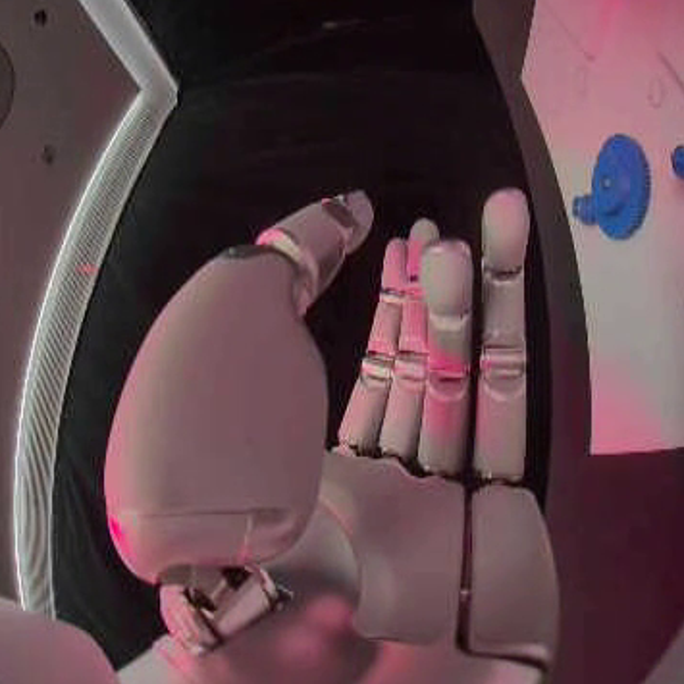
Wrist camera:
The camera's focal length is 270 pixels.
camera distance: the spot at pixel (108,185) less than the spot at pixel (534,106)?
no
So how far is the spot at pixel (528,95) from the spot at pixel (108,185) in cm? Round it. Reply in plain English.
It's about 160 cm.
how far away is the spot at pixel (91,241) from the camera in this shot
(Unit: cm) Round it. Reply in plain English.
The depth is 86 cm.
